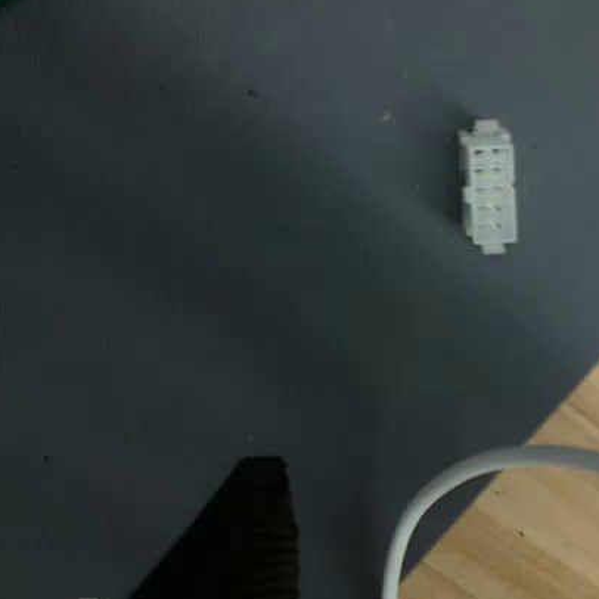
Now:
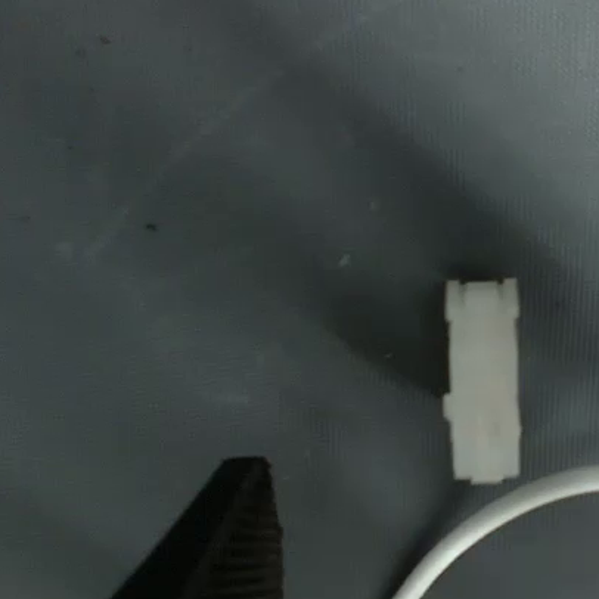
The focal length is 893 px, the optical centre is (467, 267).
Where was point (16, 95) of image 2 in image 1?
[159, 11]
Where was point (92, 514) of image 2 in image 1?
[192, 333]
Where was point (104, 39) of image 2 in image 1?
out of view
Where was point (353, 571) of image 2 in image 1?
[386, 374]
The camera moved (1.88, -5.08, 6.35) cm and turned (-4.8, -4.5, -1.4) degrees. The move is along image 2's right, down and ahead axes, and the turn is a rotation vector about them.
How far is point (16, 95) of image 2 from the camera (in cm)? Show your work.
In image 1: (159, 11)
Lens distortion: too large to triangulate
Estimated depth: about 14.5 cm
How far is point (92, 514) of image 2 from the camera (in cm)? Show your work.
In image 1: (192, 333)
Lens distortion: small
Without the rotation = (192, 333) rotated by (4.8, 4.5, 1.4) degrees = (267, 252)
Disparity in y = 252 - 514 = -262 px
Pixels from centre = 252 - 267 = -15 px
Depth = (focal length * move down - pixels from centre * move ahead) / disparity = (893 * (-5.08) - (-15) * 6.35) / (-262) = (-4536.44 - (-95.25)) / (-262) = -4441.19 / (-262) = 17.0 cm
